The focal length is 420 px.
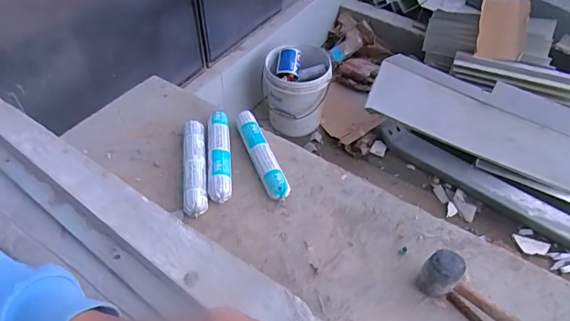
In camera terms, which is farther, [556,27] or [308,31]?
[308,31]

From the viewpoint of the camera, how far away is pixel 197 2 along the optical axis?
1795mm

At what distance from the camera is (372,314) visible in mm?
777

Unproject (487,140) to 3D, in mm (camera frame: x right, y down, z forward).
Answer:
(844, -84, 1767)

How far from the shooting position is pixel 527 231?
1.73 m

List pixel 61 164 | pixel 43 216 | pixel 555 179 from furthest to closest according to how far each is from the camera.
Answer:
1. pixel 555 179
2. pixel 61 164
3. pixel 43 216

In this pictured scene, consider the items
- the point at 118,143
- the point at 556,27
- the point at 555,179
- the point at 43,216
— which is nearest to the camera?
the point at 43,216

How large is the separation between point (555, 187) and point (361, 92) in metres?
1.04

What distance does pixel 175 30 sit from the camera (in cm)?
177.4

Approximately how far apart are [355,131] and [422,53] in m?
0.61

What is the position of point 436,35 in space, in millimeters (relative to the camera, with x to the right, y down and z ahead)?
(746, -613, 2083)

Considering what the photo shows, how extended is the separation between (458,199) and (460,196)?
0.068 ft

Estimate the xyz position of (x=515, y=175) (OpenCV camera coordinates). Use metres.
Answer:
(0.941, 0.061, 1.730)

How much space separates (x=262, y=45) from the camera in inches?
82.94

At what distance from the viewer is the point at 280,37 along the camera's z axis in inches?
87.28

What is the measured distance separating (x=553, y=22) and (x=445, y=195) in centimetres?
90.7

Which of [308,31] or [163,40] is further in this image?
[308,31]

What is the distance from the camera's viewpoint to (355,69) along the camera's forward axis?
2.35 metres

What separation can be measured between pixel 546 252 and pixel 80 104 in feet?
5.96

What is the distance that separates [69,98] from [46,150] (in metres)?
0.97

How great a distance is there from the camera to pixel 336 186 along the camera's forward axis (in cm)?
98.5

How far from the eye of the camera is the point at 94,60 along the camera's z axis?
1443mm

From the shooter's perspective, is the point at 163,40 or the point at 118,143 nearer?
the point at 118,143
